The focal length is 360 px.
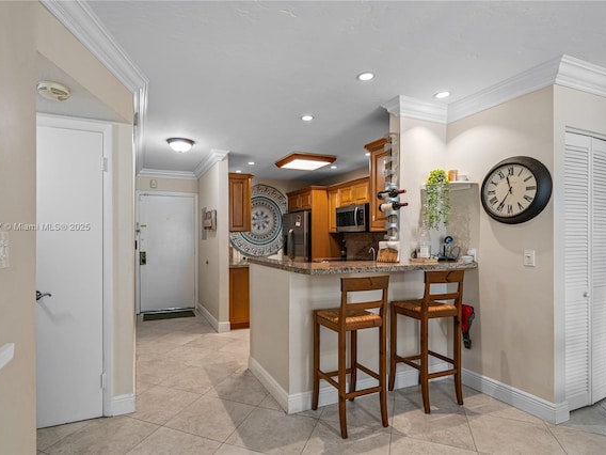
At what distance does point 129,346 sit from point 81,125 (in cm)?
157

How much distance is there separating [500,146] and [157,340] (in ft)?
13.6

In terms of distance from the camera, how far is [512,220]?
2.67 m

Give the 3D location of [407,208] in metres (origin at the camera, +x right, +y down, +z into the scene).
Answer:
(0.89, -0.16, 3.11)

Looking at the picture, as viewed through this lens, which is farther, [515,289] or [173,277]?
[173,277]

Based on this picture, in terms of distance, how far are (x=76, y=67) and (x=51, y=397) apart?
2063mm

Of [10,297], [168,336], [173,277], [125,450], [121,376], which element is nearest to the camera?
[10,297]

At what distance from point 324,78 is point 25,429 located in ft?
8.35

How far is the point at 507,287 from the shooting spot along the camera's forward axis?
2.76m

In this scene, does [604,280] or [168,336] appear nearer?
[604,280]

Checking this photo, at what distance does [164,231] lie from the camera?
5.96 metres

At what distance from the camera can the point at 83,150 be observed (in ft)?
7.85

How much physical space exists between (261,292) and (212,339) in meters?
1.71

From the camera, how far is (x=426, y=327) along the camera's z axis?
8.47 feet

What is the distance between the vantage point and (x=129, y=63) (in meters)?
2.30

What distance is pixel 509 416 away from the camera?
8.32 feet

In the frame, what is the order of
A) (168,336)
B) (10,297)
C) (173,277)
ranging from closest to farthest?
(10,297), (168,336), (173,277)

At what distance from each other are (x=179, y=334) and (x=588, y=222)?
14.3ft

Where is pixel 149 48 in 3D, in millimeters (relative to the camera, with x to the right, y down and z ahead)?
(-928, -1082, 2160)

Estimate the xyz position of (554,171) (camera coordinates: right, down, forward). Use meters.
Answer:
(1.69, -0.38, 2.47)

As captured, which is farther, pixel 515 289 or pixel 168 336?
pixel 168 336

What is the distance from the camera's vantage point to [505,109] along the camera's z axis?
2.80m

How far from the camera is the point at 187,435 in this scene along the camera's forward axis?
2.26m
